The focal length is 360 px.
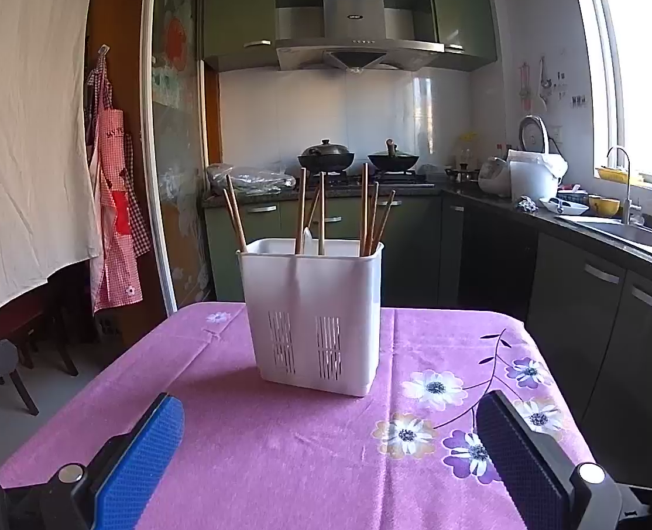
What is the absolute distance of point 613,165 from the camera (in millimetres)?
1234

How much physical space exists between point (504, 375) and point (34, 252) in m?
1.236

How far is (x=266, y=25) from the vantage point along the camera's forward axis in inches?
67.26

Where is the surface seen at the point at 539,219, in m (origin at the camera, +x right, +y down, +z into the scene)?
(0.676, -0.159, 0.996)

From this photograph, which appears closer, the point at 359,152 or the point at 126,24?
the point at 126,24

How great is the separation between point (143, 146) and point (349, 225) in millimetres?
1109

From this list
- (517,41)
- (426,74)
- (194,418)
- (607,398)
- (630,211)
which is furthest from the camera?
(426,74)

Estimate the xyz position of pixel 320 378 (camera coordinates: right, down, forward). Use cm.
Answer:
(-0.6, 12.3, 38.0)

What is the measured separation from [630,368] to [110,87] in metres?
1.918

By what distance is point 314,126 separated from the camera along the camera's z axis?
2244 mm

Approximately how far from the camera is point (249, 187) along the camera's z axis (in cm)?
188.3

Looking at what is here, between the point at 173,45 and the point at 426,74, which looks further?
the point at 426,74

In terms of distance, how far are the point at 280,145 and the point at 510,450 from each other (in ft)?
7.730

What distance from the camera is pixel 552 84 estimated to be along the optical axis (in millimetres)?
1446

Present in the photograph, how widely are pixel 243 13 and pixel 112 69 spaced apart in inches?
37.08

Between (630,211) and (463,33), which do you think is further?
(463,33)

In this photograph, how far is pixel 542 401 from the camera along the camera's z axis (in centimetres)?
32.7

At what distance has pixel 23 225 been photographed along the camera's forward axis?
0.809m

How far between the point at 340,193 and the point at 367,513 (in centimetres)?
172.4

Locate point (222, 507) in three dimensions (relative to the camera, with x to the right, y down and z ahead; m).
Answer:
(-0.084, 0.192, 0.233)

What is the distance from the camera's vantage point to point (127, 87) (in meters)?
1.134

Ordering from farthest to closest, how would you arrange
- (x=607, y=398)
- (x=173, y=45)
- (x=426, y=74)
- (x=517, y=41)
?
1. (x=426, y=74)
2. (x=517, y=41)
3. (x=173, y=45)
4. (x=607, y=398)

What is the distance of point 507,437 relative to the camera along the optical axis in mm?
85
